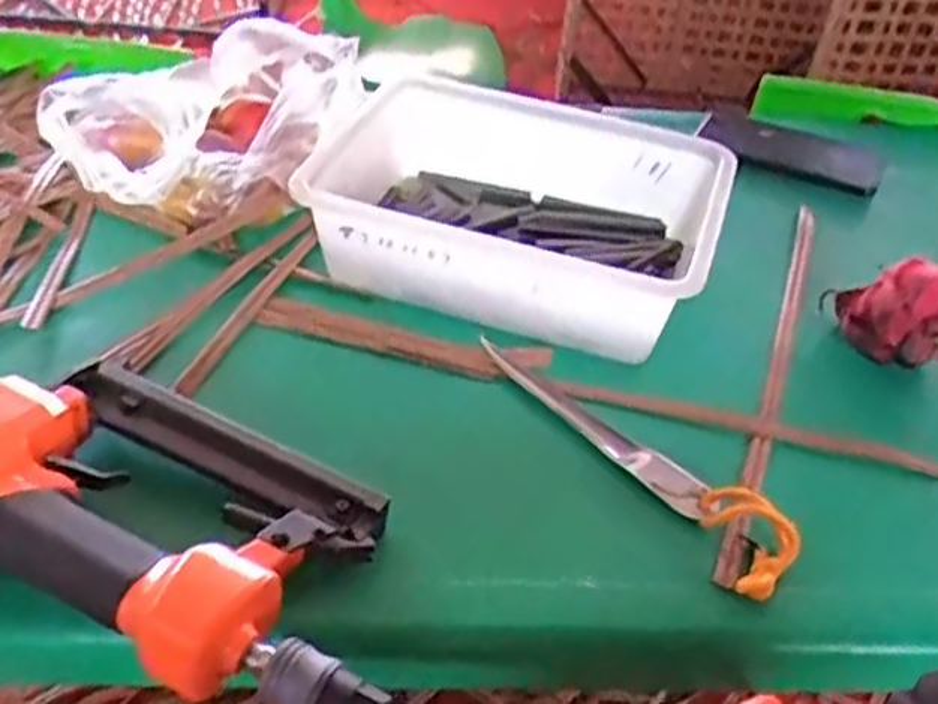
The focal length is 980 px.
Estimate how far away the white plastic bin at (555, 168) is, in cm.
68.3
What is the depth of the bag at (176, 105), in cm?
73.0
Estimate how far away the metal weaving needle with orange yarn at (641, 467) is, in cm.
55.8
